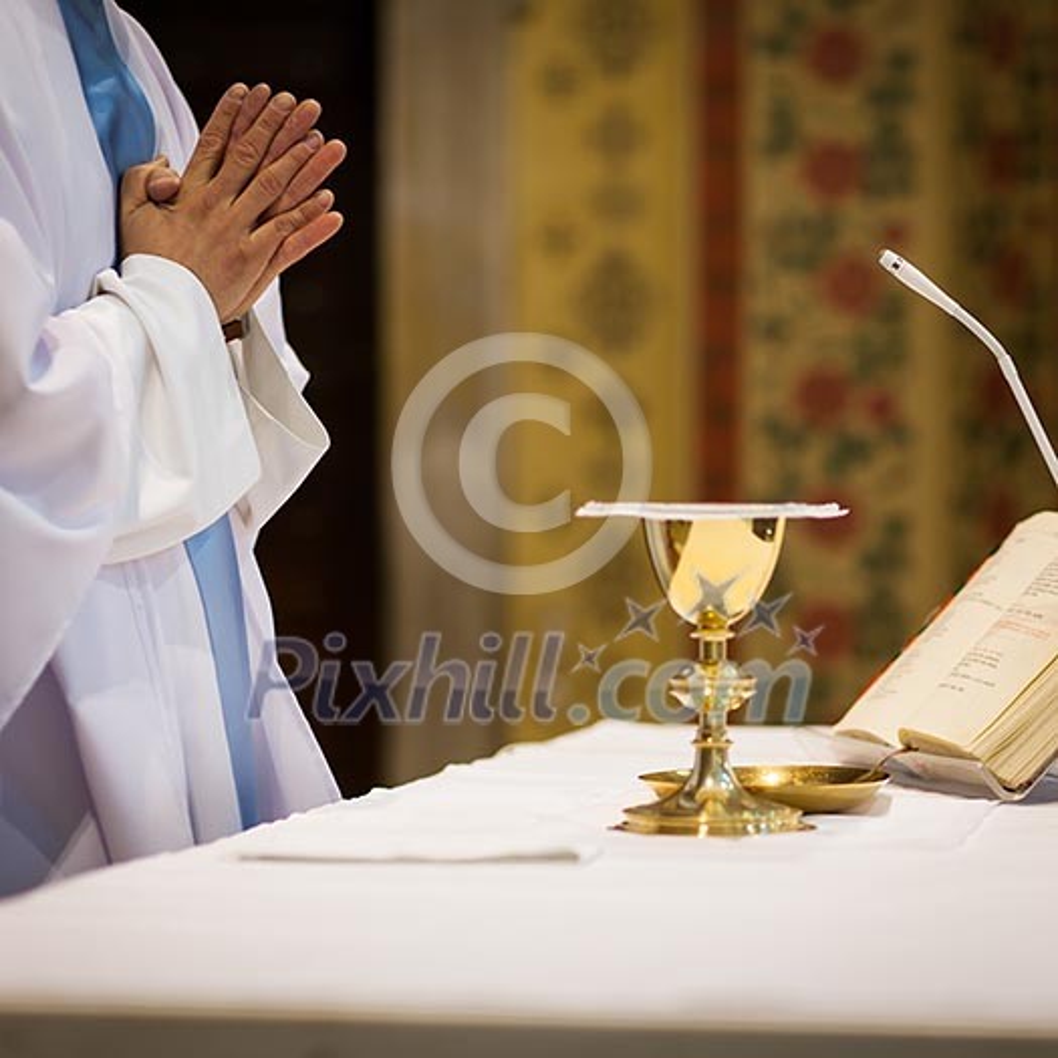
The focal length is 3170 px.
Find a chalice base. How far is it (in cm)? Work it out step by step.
Location: (714, 815)
Edges: (625, 815), (811, 825)
Span in the image = √((811 - 625)² + (825 - 815)²) = 186 px
Real span ≈ 11.8 cm
Depth = focal length · real span / span in the image = 3170 · 11.8 / 186 = 201.1 cm
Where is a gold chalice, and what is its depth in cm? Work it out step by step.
Location: (712, 686)
Edges: (712, 504), (712, 835)
Span in the image = 835 - 504 = 331 px
Real span ≈ 21.0 cm
Depth = focal length · real span / span in the image = 3170 · 21.0 / 331 = 201.1 cm
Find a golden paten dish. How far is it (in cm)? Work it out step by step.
Location: (792, 784)
Edges: (639, 776), (881, 786)
Span in the image = √((881 - 639)² + (786 - 776)²) = 242 px
Real span ≈ 16.2 cm
Depth = focal length · real span / span in the image = 3170 · 16.2 / 242 = 212.2 cm
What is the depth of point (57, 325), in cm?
215.6
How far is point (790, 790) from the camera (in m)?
2.107
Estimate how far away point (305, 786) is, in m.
2.457
